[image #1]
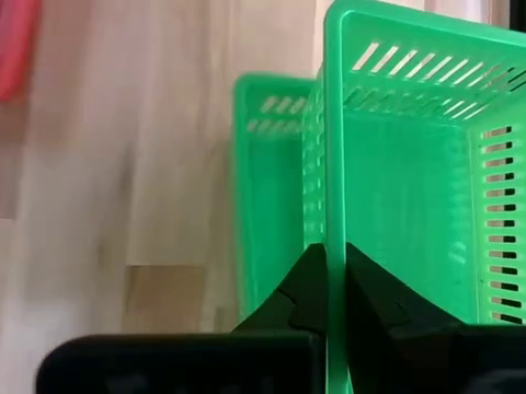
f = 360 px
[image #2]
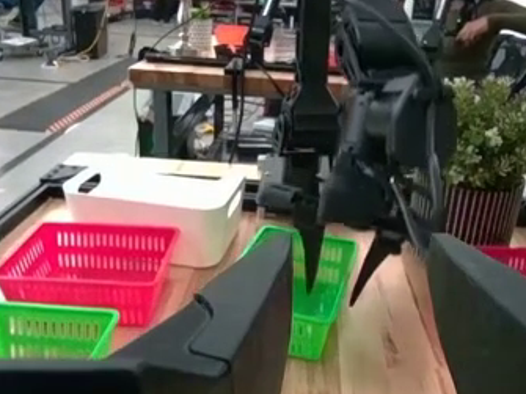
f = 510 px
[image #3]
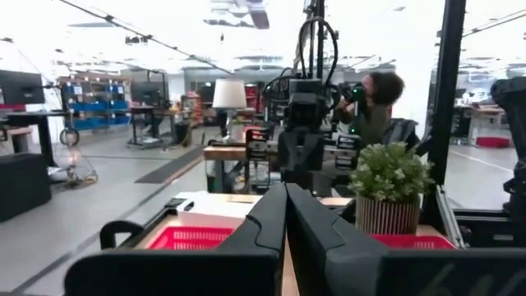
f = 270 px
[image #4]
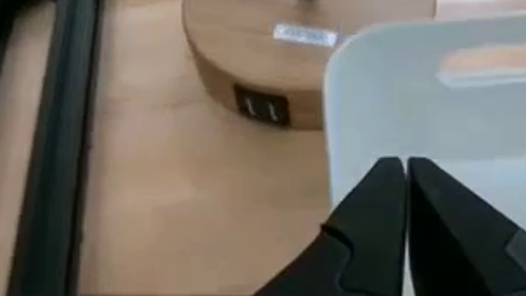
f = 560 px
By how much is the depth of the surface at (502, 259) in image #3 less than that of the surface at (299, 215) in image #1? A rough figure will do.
144 mm
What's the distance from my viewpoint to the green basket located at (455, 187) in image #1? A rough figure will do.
about 173 mm
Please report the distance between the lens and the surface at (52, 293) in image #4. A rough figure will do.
about 243 mm
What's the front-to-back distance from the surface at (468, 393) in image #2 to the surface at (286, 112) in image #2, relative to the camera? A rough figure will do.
about 636 mm
